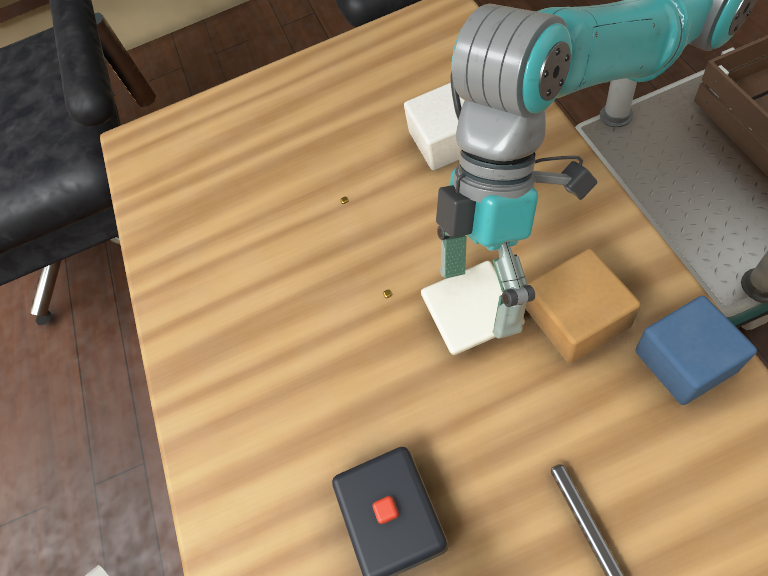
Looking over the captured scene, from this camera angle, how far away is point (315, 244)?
74.6 centimetres

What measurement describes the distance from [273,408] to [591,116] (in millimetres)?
1478

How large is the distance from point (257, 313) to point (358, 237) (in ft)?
0.496

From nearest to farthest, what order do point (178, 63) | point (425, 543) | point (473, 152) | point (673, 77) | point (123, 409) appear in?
point (473, 152) < point (425, 543) < point (123, 409) < point (673, 77) < point (178, 63)

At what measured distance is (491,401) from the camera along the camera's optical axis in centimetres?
61.5

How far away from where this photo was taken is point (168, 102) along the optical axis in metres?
2.124

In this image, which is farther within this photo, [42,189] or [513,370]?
[42,189]

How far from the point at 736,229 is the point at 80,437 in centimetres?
162.4

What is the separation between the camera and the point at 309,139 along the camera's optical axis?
83.1cm

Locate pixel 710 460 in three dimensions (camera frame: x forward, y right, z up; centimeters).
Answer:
(55.5, 29.8, -15.8)

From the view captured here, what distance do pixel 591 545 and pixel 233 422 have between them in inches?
14.66

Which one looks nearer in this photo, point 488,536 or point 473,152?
point 473,152

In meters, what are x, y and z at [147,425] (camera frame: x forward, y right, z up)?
(1.546, -0.602, -0.350)

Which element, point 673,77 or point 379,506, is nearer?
point 379,506

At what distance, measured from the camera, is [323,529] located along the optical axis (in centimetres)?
58.4

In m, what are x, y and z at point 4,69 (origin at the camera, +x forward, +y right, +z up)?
(1.497, -0.935, 0.538)

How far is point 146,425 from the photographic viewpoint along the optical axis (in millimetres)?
1547

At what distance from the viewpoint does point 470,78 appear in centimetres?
46.3

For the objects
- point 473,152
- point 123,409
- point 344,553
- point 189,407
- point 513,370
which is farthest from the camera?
point 123,409

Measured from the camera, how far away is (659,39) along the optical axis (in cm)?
60.6

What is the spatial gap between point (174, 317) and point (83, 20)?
93.7 cm

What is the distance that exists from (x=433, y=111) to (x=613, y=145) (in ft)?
2.742

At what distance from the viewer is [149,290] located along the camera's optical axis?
75.5cm
